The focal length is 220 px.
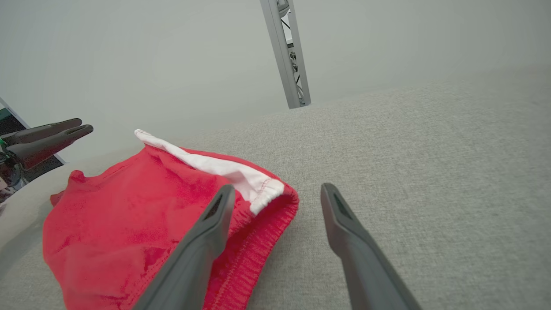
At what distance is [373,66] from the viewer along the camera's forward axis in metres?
0.565

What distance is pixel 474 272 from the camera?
4.08 inches

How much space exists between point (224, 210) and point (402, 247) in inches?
4.21

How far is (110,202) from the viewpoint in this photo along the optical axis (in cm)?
24.0

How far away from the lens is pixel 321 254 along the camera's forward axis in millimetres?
132

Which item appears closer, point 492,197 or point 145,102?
point 492,197

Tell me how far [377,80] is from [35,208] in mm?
743

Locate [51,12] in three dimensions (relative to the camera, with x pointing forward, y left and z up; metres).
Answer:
(0.550, 0.585, 0.374)

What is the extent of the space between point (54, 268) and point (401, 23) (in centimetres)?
70.6

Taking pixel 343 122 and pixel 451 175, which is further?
pixel 343 122

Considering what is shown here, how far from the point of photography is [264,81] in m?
0.613

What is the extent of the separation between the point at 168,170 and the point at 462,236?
0.862 feet

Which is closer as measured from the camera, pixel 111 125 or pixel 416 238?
pixel 416 238

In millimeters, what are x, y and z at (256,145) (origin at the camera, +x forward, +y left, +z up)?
(265, 23, 11)

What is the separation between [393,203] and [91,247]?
0.255 meters

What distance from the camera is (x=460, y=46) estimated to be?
50.9 centimetres

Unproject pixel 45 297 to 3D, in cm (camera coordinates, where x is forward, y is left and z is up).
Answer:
(15.9, 19.0, -11.7)

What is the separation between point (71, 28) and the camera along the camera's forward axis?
57.1 centimetres

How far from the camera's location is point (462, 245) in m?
0.115

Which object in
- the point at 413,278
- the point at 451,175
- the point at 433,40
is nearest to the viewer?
the point at 413,278

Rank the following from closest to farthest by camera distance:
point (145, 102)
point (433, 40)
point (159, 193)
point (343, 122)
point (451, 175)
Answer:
point (451, 175) < point (159, 193) < point (343, 122) < point (433, 40) < point (145, 102)

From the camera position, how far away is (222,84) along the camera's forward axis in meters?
0.626

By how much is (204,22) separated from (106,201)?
1.579 ft
